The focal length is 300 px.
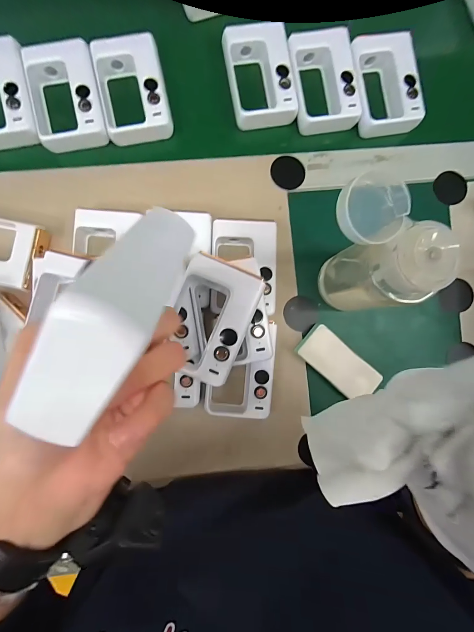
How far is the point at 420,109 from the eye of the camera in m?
0.327

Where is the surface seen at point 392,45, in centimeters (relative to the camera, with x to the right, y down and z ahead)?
(16.6, -28.9, 32.5)

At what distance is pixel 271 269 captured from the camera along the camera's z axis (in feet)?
1.003

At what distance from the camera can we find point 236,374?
32.7cm

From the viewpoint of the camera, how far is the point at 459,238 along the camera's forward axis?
0.355 m

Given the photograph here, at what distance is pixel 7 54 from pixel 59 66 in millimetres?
47

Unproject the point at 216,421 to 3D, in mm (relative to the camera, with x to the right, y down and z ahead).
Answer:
(-21, 108, 312)

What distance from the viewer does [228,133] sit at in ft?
1.124

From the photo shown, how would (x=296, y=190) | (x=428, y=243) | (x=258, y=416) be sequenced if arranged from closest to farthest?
1. (x=428, y=243)
2. (x=258, y=416)
3. (x=296, y=190)

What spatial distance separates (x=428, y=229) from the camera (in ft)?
0.659

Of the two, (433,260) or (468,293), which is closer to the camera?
(433,260)

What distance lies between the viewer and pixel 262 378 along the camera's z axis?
300 mm

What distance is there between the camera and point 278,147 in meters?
0.349

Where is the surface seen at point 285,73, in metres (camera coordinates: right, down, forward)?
(0.051, -0.254, 0.320)

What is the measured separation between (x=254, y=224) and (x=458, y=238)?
0.807 ft

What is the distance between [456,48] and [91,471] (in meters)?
0.598

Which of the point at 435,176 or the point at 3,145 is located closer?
the point at 3,145

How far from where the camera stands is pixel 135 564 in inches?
11.26

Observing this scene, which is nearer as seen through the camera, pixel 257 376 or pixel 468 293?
pixel 257 376

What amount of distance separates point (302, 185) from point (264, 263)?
4.20 inches

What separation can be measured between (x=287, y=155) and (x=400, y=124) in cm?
12.7

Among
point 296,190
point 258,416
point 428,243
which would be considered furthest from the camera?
point 296,190

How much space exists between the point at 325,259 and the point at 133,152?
0.245m
